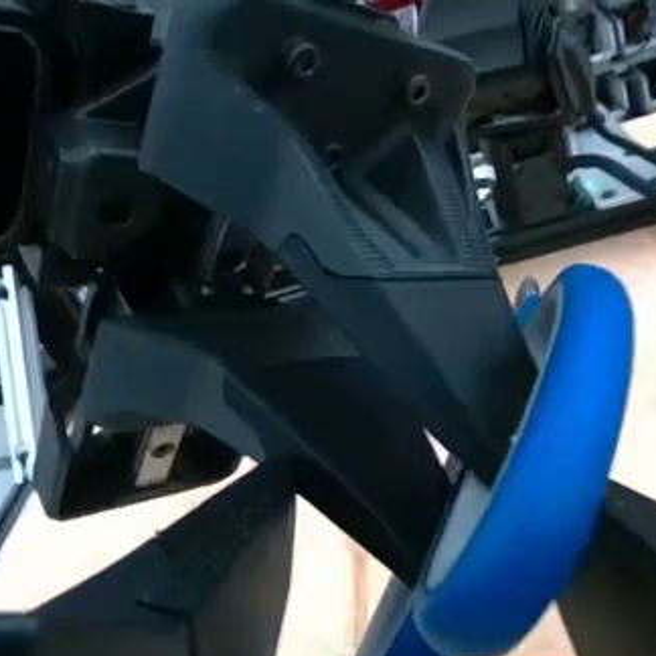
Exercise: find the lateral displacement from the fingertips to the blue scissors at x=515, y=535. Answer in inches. Right 0.3 inches.
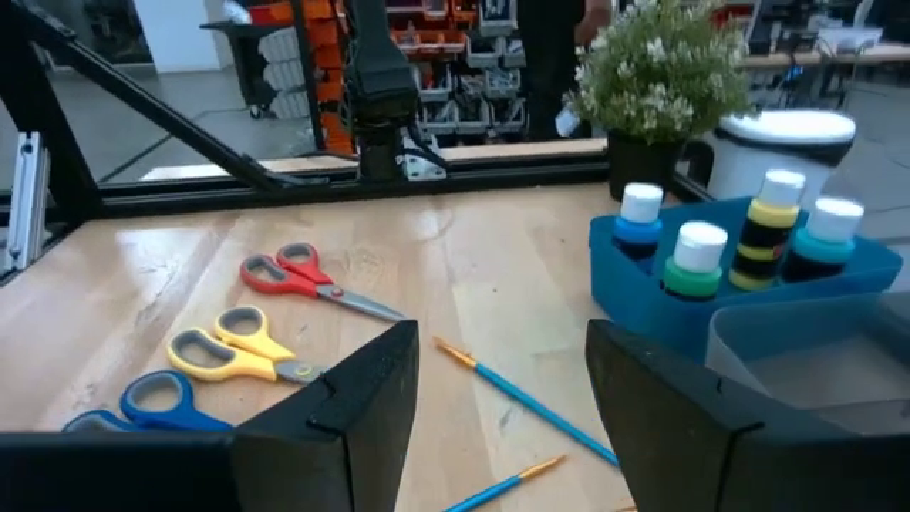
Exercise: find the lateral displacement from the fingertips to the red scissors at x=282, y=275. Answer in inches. Left 6.8 inches.
